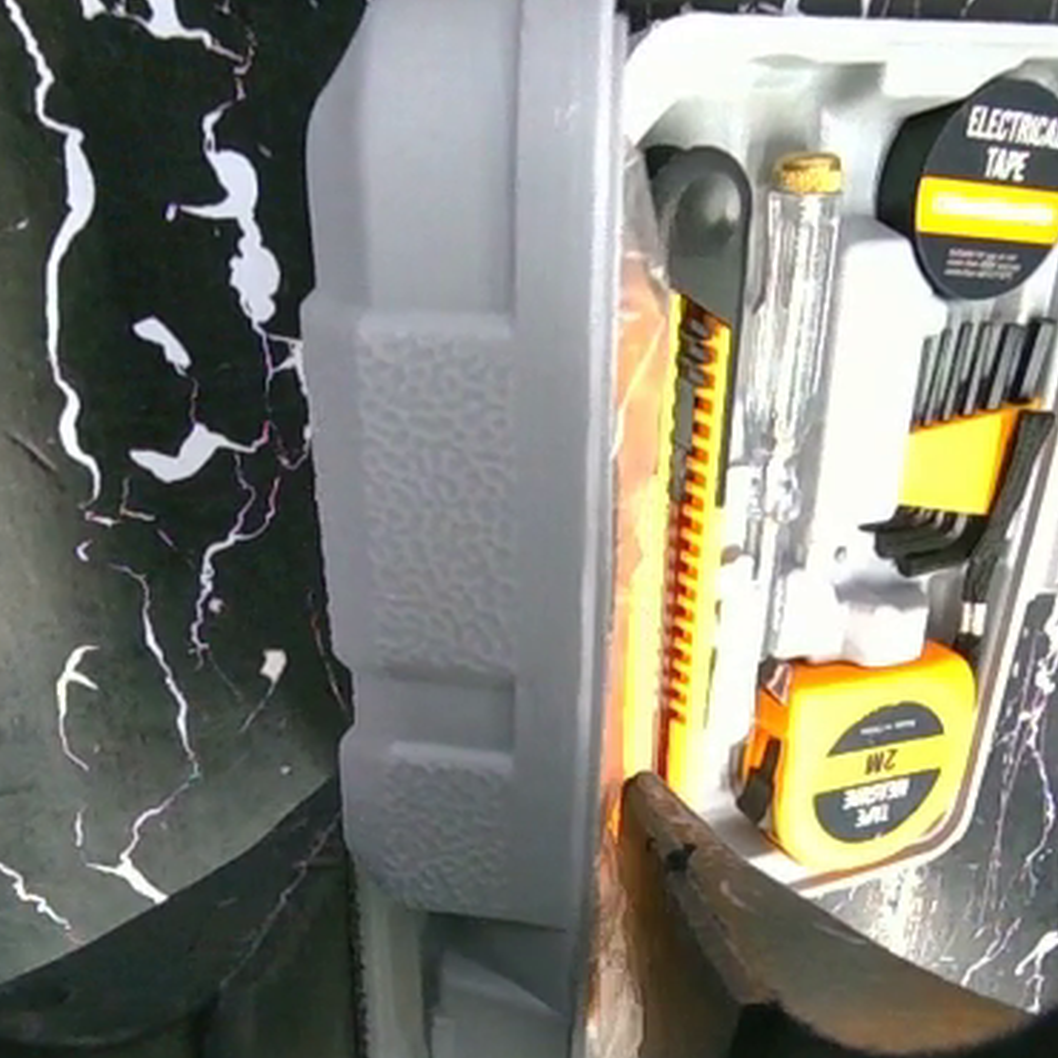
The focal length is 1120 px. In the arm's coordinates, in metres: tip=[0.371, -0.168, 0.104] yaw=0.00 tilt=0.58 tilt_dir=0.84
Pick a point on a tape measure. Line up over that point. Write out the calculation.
Tape measure: at (856, 753)
Spot straight below the gripper: (321, 562)
Gap right in the picture ≈ 0.123 m
Gap up in the picture ≈ -0.058 m
Picture right, in the arm's axes = (cos(yaw), sin(yaw)) = (cos(0.00), sin(0.00)) = (1.000, 0.000)
Picture up, in the arm's axes = (-sin(yaw), cos(yaw)) = (0.000, 1.000)
Move = gap right · picture right + gap up · picture up = 0.123 · (1.000, 0.000) + (-0.058) · (0.000, 1.000) = (0.123, -0.058) m
New position = tip + move = (0.371, -0.168) + (0.123, -0.058) = (0.494, -0.226) m
Distance to move = √(0.123² + (-0.058)²) = 0.136 m
Lined up to begin with (within 0.02 m)? 0.136 ≥ 0.02, so no
